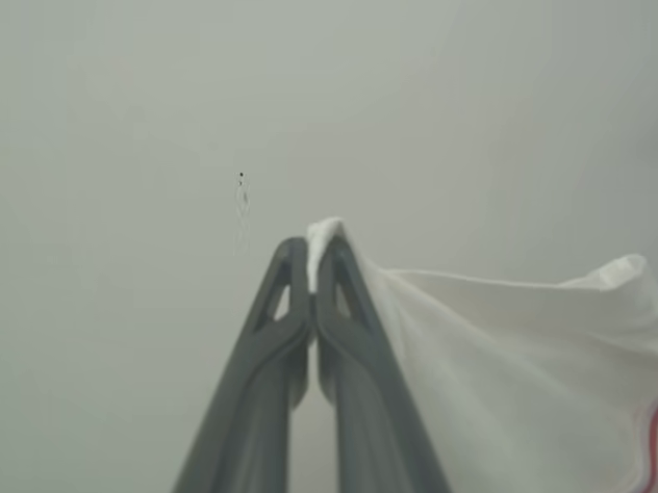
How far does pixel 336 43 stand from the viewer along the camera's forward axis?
1.977ft

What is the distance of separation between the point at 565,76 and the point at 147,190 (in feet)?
1.786

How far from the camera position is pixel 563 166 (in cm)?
66.5

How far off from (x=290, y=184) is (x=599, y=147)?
415 mm

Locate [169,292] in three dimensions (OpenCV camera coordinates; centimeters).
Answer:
(-17.6, 5.0, 57.4)

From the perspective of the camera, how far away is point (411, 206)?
2.102 ft

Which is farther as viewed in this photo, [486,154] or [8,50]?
[486,154]

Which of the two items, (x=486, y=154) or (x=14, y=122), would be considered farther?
(x=486, y=154)

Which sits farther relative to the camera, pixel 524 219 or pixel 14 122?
pixel 524 219

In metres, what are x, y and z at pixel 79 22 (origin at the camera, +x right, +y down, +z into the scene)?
(-0.275, -0.249, 0.550)

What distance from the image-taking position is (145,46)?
56.6cm

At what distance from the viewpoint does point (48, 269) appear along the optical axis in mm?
544

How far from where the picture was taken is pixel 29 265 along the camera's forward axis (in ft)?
1.768

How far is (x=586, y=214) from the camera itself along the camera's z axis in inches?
26.70

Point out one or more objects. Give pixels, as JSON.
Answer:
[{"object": "white sleeve", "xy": [500, 355]}]

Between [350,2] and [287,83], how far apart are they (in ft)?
0.403

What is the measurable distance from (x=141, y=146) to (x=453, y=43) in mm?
396

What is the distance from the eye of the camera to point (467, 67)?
0.630m
